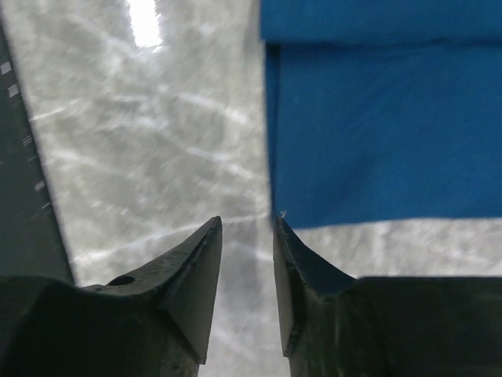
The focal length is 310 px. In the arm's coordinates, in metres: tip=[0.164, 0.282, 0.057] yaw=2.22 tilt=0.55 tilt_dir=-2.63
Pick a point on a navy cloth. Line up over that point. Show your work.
Navy cloth: at (384, 114)
Where the gripper would land: (243, 192)
Error right in the picture: about 0.085 m
Error up in the picture: about 0.047 m
Picture right, in the arm's axes = (cos(yaw), sin(yaw)) = (cos(2.22), sin(2.22)) = (-0.605, 0.797)
Picture up, in the arm's axes = (-sin(yaw), cos(yaw)) = (-0.797, -0.605)
Move = error right * picture right + error up * picture up = 0.085 * (-0.605, 0.797) + 0.047 * (-0.797, -0.605) = (-0.089, 0.039) m
Goal = tip + move = (0.164, 0.282) + (-0.089, 0.039) = (0.075, 0.321) m
Length of the move = sqrt((-0.089)^2 + 0.039^2) = 0.097 m
Lined up already (within 0.02 m)? 0.097 >= 0.02, so no
